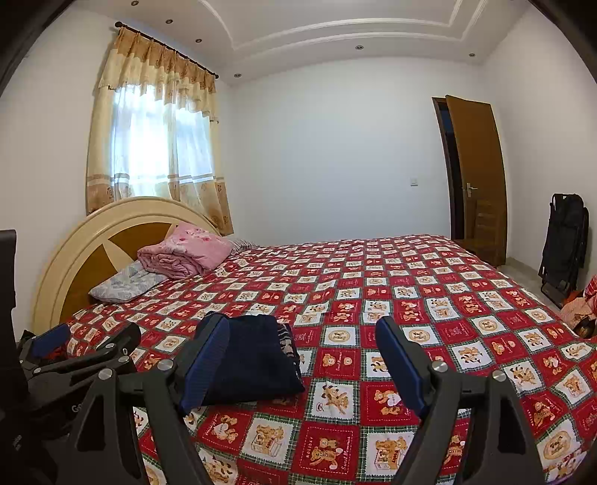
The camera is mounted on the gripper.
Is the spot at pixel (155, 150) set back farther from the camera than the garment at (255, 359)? Yes
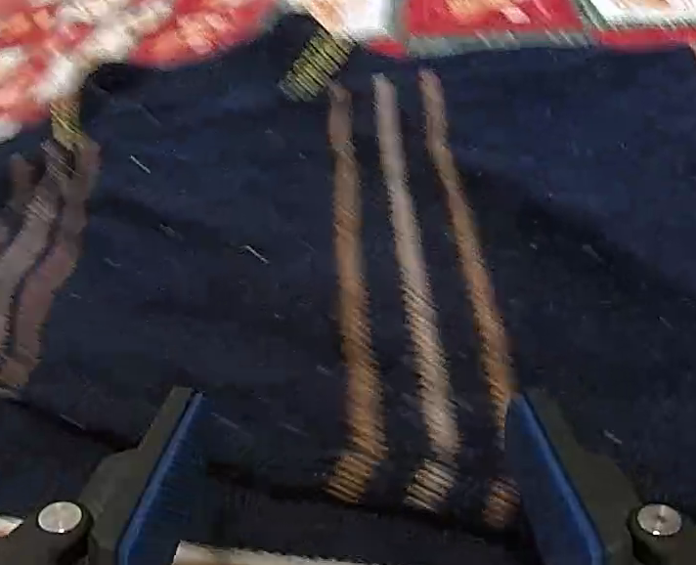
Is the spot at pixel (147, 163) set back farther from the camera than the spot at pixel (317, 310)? Yes
